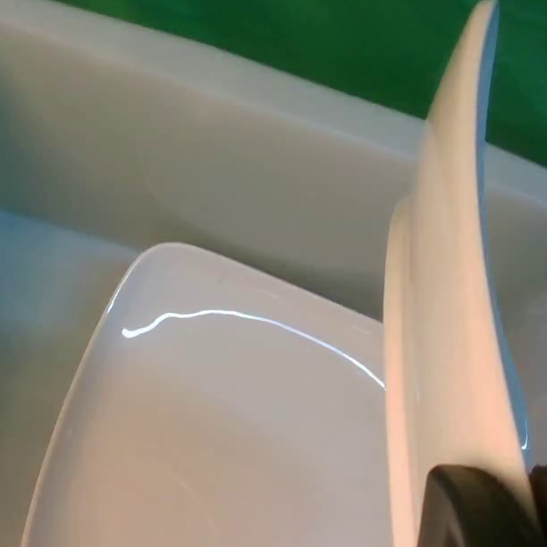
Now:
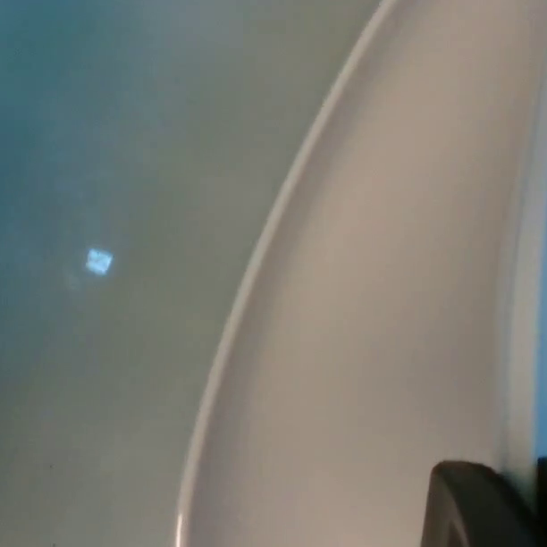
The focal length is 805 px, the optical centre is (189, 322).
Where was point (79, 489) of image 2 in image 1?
out of view
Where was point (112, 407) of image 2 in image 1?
[27, 510]
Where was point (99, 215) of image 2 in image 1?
[15, 415]
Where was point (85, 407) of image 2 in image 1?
[12, 511]
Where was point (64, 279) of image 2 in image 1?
out of view
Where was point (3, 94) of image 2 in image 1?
out of view
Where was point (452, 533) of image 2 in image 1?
on the gripper
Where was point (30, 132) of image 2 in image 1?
out of view
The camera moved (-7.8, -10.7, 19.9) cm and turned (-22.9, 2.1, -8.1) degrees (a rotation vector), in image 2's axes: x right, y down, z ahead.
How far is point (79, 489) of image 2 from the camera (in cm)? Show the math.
Match in image 1: out of view, so can't triangulate
Depth ~ 21.2 cm
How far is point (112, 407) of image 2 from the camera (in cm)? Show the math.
Match in image 1: (27, 510)
Lens distortion: small
Corrected for the turn = (27, 510) rotated by (22.9, -2.1, 8.1) degrees = (-5, 158)
Shift in y = 158 - 407 = -249 px
Pixels from centre = 158 - 322 = -164 px
Depth = (focal length * move down - pixels from centre * move ahead) / shift = (805 * (-10.7) - (-164) * 19.9) / (-249) = (-8613.5 - (-3263.6)) / (-249) = -5349.9 / (-249) = 21.5 cm
